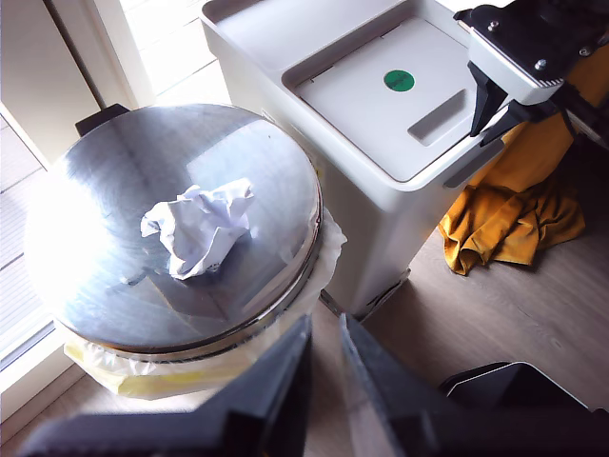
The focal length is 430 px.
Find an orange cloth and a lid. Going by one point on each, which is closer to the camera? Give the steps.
Orange cloth: pixel (512, 211), depth ~ 118.9 cm
Lid: pixel (105, 280), depth ~ 39.4 cm
Compare the depths: 39.4 < 118.9
Closer: lid
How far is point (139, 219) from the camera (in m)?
0.428
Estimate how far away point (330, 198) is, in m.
0.567
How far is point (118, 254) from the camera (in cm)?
40.8
